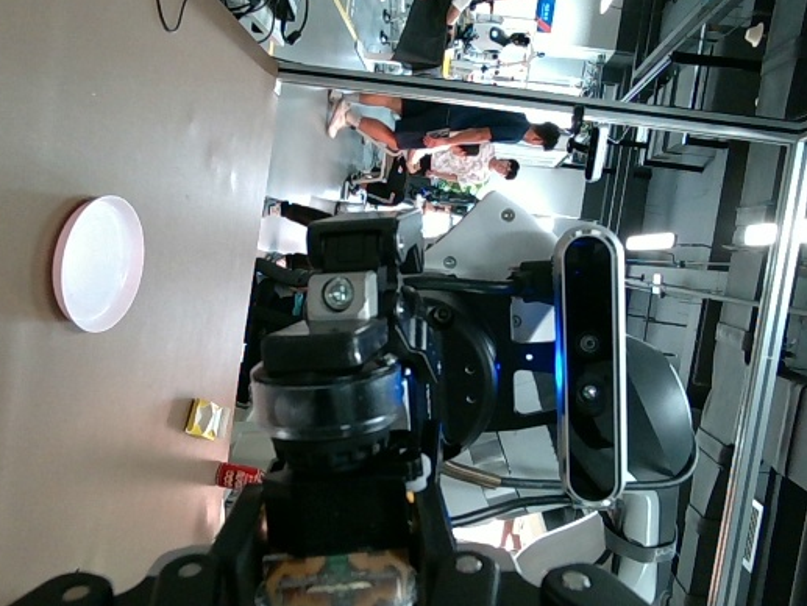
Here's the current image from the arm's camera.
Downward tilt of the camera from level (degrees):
4
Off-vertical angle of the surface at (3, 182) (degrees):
90
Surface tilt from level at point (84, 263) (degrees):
1
